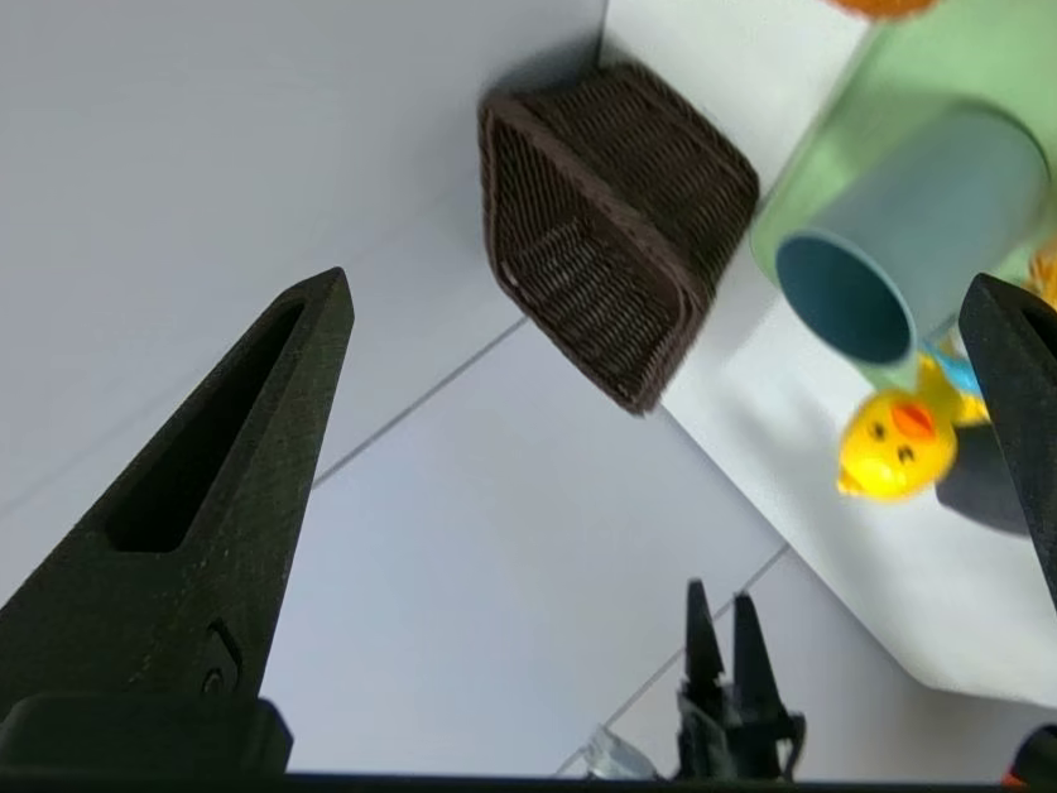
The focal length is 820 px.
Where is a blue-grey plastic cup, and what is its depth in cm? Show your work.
Pixel: (932, 216)
Edge pixels: (810, 328), (1036, 143)
Apparent size = √((1036 − 810)² + (328 − 143)²) = 292 px
Real size ≈ 11.8 cm
Distance from the camera = focal length × real size ÷ apparent size = 820 × 11.8 ÷ 292 = 33.1 cm
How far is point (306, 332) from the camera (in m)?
0.10
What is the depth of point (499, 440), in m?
0.94
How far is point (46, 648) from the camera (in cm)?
6.4
